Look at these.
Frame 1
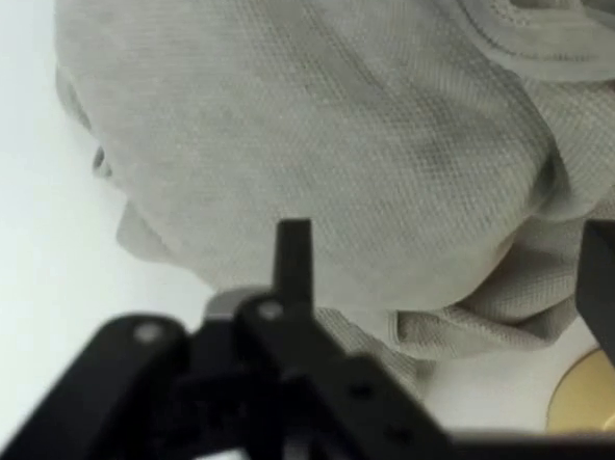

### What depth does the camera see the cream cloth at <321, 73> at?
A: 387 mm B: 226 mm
B

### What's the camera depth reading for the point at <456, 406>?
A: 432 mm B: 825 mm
A

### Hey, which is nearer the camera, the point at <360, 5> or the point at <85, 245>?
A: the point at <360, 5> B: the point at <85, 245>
A

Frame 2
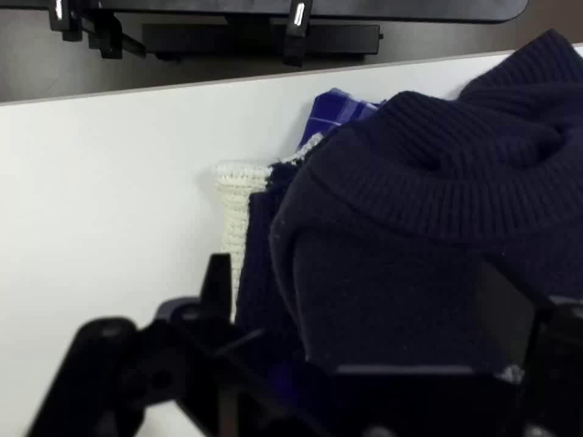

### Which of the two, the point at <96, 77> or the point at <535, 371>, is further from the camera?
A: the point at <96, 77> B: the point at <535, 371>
A

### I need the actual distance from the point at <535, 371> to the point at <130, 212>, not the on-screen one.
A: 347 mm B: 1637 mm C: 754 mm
A

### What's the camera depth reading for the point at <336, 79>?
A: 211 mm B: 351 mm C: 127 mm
B

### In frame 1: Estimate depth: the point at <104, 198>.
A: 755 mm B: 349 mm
B

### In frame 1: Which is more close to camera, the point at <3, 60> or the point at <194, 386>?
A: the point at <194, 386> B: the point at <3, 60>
A

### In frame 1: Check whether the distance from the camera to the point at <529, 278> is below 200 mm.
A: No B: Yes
A

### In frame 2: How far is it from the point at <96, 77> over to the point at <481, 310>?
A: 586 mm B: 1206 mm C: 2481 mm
B

